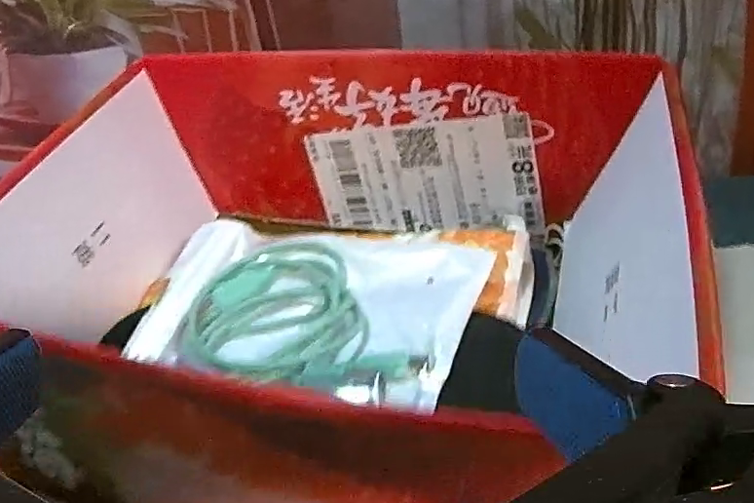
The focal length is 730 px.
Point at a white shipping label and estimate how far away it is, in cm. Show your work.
Location: (432, 170)
Endpoints: (317, 188), (536, 166)
Span in pixels = √((536 − 317)² + (188 − 166)²) = 220 px
Actual span ≈ 13.3 cm
Distance from the camera = focal length × actual span / span in pixels = 730 × 13.3 / 220 = 44.1 cm
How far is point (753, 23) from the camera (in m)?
0.48
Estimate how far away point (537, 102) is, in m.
0.37
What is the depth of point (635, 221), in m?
0.29
